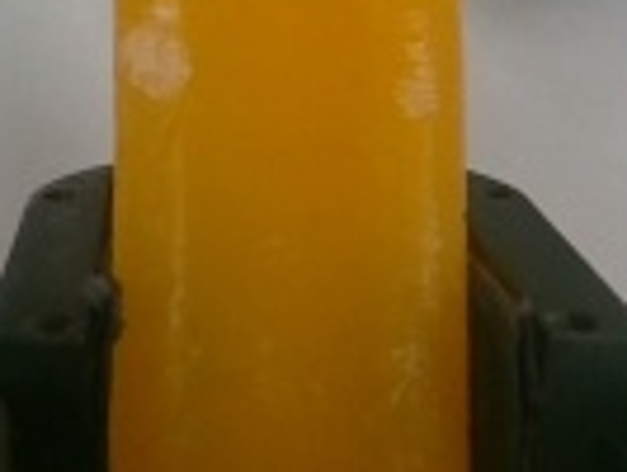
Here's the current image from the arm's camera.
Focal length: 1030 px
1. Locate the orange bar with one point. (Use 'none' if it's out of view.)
(294, 243)
